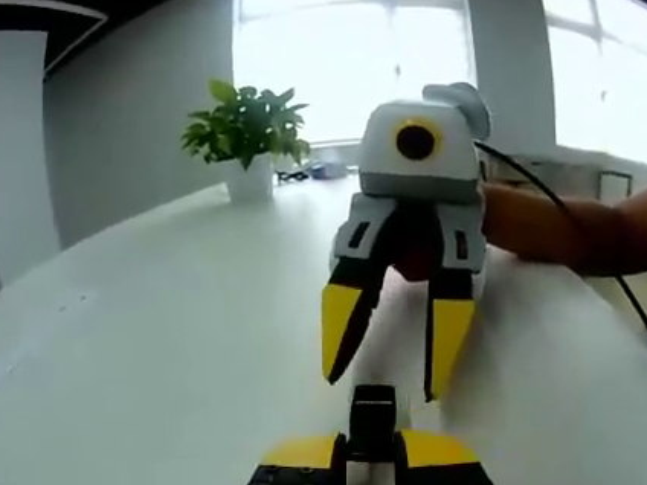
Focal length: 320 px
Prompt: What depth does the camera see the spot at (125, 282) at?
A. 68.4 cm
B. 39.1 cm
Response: B

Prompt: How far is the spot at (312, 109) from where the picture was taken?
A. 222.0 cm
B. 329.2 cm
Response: A

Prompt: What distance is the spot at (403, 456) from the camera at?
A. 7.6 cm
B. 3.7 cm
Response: A

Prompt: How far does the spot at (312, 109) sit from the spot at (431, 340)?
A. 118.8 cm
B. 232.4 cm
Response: B

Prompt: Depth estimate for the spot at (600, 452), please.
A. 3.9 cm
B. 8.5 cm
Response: B

